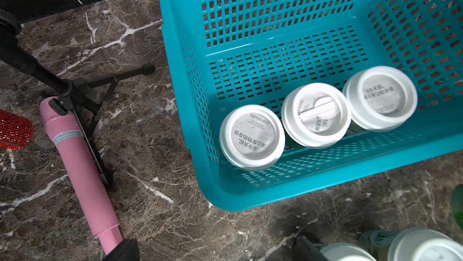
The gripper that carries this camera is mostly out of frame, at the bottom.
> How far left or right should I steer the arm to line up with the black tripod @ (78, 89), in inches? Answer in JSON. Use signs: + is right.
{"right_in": -7}
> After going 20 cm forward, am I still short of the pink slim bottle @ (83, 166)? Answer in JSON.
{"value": false}
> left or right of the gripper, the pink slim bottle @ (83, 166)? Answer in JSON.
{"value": "left"}
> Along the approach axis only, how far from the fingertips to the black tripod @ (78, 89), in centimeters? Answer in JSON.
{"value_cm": 17}
